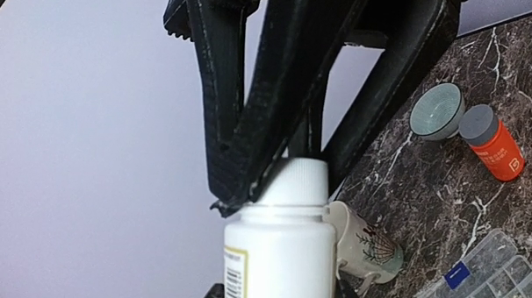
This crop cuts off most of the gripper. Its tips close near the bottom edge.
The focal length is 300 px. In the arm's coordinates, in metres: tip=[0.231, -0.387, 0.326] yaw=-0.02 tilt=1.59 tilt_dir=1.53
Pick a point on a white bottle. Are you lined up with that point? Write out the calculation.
White bottle: pixel (279, 247)
Where the gripper would land, going straight down: below the image
Error right in the image ≈ 0.023 m
Error up in the image ≈ -0.009 m (as if seen from straight overhead; perspective puts the point's pixel above the landing spot)
Image right, in the arm's axes = (cos(yaw), sin(yaw)) = (cos(-0.02), sin(-0.02)) = (1.000, -0.020)
Image up, in the arm's axes = (-sin(yaw), cos(yaw)) = (0.020, 1.000)
Move = error right × image right + error up × image up = 0.023 × (1.000, -0.020) + (-0.009) × (0.020, 1.000) = (0.023, -0.009) m
Target = tip + move = (0.231, -0.387) + (0.023, -0.009) = (0.254, -0.396) m
Length of the move = √(0.023² + (-0.009)²) = 0.025 m
Lined up (within 0.02 m)? 0.025 ≥ 0.02, so no
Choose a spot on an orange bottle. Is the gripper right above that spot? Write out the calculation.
Orange bottle: pixel (485, 132)
Where the gripper would land, going straight down: below the image
Error right in the image ≈ 0.131 m
Error up in the image ≈ 0.200 m
Image right, in the arm's axes = (cos(yaw), sin(yaw)) = (cos(-0.02), sin(-0.02)) = (1.000, -0.020)
Image up, in the arm's axes = (-sin(yaw), cos(yaw)) = (0.020, 1.000)
Move = error right × image right + error up × image up = 0.131 × (1.000, -0.020) + 0.200 × (0.020, 1.000) = (0.135, 0.197) m
Target = tip + move = (0.231, -0.387) + (0.135, 0.197) = (0.366, -0.190) m
Length of the move = √(0.135² + 0.197²) = 0.239 m
Lined up (within 0.02 m)? 0.239 ≥ 0.02, so no
